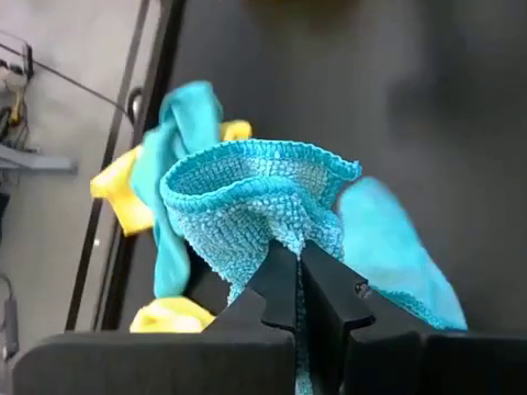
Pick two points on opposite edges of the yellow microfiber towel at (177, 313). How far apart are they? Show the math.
Actual size ≈ 7.9 cm
Endpoints: (136, 315), (209, 313)
Apparent size = √((209 − 136)² + (315 − 313)²) = 73 px
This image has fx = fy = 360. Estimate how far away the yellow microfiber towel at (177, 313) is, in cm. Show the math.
Depth = focal length × actual size / apparent size = 360 × 7.9 / 73 = 39.0 cm
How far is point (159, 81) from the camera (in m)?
0.54
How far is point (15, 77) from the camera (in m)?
2.41
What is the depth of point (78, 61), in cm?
217.5
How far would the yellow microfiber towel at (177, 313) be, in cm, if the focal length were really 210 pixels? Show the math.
Depth = focal length × actual size / apparent size = 210 × 7.9 / 73 = 22.7 cm
